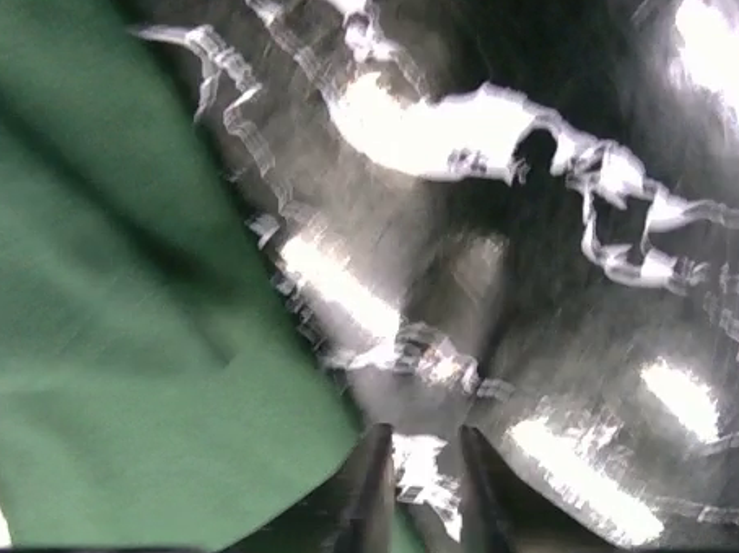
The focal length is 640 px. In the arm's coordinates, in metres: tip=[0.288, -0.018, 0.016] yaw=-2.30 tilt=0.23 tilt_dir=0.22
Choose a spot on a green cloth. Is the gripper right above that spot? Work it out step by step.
Green cloth: pixel (87, 283)
Spot straight below the gripper: (432, 404)
Error right in the picture ~ -0.068 m
Error up in the picture ~ 0.040 m
Picture right, in the arm's axes = (cos(yaw), sin(yaw)) = (cos(-2.30), sin(-2.30)) = (-0.666, -0.746)
Picture up, in the arm's axes = (-sin(yaw), cos(yaw)) = (0.746, -0.666)
Move = error right * picture right + error up * picture up = -0.068 * (-0.666, -0.746) + 0.040 * (0.746, -0.666) = (0.075, 0.024) m
New position = tip + move = (0.288, -0.018) + (0.075, 0.024) = (0.363, 0.006) m
Length of the move = sqrt(0.075**2 + 0.024**2) = 0.079 m
Lined up (within 0.02 m)? 0.079 >= 0.02, so no
